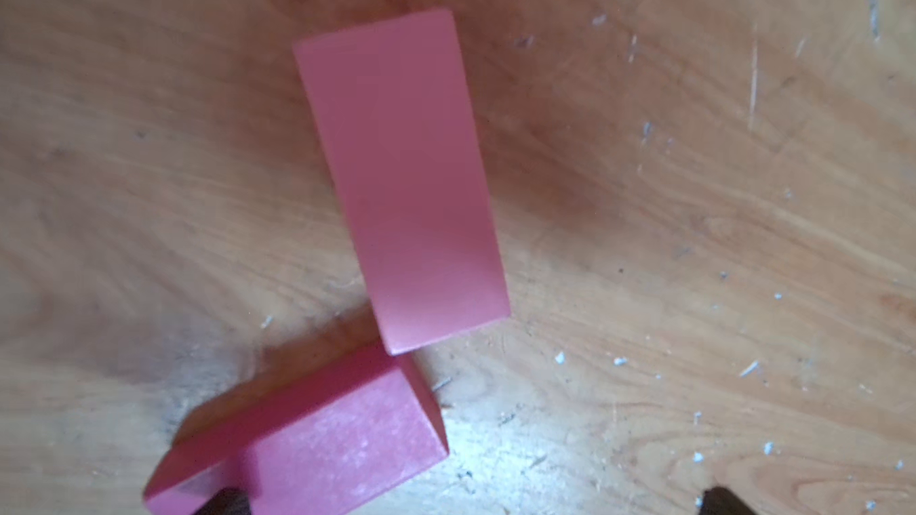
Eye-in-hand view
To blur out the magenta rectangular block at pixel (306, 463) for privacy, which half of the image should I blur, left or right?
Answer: left
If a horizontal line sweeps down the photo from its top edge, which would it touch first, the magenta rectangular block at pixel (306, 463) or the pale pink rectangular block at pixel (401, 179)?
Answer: the pale pink rectangular block
